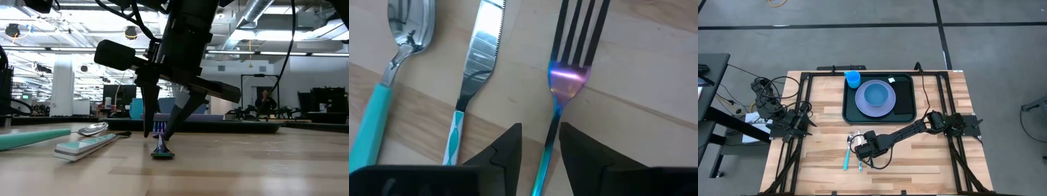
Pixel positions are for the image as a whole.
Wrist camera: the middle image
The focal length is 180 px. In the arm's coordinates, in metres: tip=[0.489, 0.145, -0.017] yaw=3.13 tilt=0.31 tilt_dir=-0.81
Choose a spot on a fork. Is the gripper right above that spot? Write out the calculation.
Fork: at (567, 81)
Where the gripper would land: (541, 129)
Error right in the picture ≈ 0.015 m
Error up in the picture ≈ 0.029 m
Picture right, in the arm's axes = (cos(yaw), sin(yaw)) = (cos(3.13), sin(3.13)) = (-1.000, 0.012)
Picture up, in the arm's axes = (-sin(yaw), cos(yaw)) = (-0.012, -1.000)
Move = error right · picture right + error up · picture up = 0.015 · (-1.000, 0.012) + 0.029 · (-0.012, -1.000) = (-0.015, -0.029) m
Target = tip + move = (0.489, 0.145) + (-0.015, -0.029) = (0.474, 0.116) m
Distance to move = √((-0.015)² + (-0.029)²) = 0.033 m
Lined up (within 0.02 m)? 0.033 ≥ 0.02, so no
